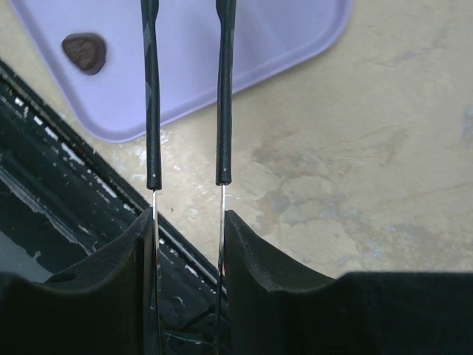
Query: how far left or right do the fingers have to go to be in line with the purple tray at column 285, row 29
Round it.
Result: 7 cm right
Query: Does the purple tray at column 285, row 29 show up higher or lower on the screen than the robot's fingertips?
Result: higher
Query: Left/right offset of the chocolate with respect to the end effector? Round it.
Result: 8 cm left
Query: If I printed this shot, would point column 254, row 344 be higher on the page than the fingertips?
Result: no
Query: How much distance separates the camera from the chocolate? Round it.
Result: 23 cm
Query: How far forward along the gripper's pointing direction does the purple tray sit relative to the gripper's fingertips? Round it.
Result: 15 cm
